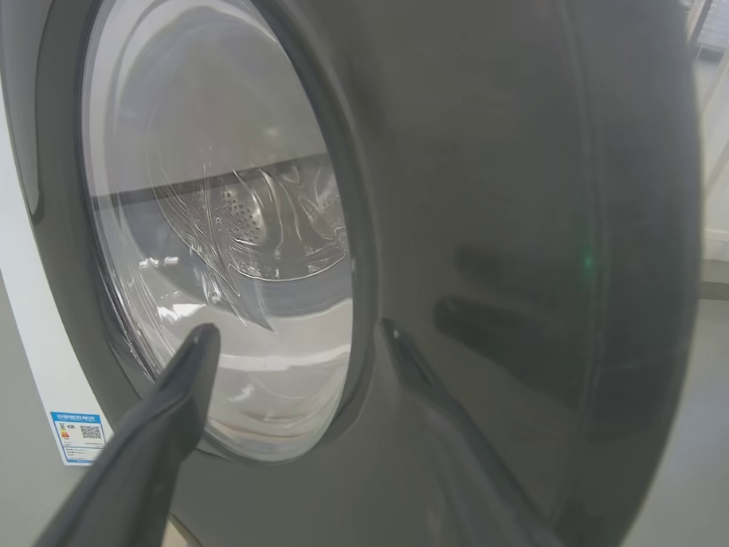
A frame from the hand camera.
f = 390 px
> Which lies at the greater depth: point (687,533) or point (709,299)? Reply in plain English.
Looks like point (709,299).
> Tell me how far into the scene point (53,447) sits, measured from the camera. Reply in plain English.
Roughly 53.6 centimetres from the viewpoint.
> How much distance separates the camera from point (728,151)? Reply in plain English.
The depth is 130.9 centimetres.
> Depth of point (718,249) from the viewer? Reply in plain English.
The camera is 151.5 centimetres from point (718,249).
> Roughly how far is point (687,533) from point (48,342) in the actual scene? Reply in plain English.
It's about 93.4 centimetres.
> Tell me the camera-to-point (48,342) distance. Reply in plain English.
39.8 centimetres, roughly.
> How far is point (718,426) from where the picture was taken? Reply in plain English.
Approximately 90.0 centimetres.
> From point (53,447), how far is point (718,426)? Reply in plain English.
Somewhere around 126.5 centimetres.
